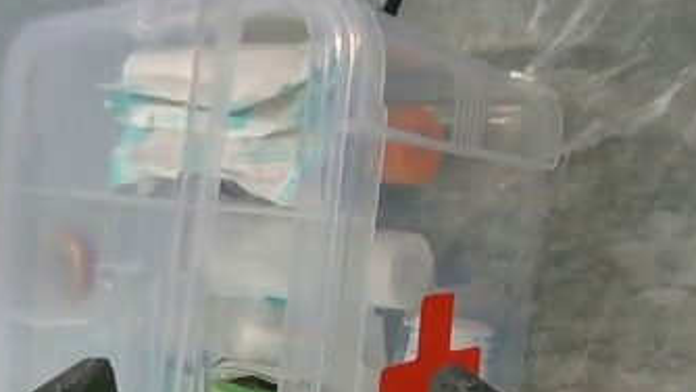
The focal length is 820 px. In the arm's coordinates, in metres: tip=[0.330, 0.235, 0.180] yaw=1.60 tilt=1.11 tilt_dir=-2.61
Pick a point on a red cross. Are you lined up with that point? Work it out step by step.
Red cross: pixel (405, 382)
Spot straight below the gripper: (640, 340)
Error right in the picture ≈ -0.038 m
Error up in the picture ≈ -0.012 m
Picture right, in the arm's axes = (cos(yaw), sin(yaw)) = (cos(1.60), sin(1.60)) = (-0.029, 1.000)
Picture up, in the arm's axes = (-sin(yaw), cos(yaw)) = (-1.000, -0.029)
Move = error right × picture right + error up × picture up = -0.038 × (-0.029, 1.000) + (-0.012) × (-1.000, -0.029) = (0.013, -0.038) m
Goal = tip + move = (0.330, 0.235) + (0.013, -0.038) = (0.343, 0.197) m
Length of the move = √(0.013² + (-0.038)²) = 0.040 m
Lined up (within 0.02 m)? 0.040 ≥ 0.02, so no
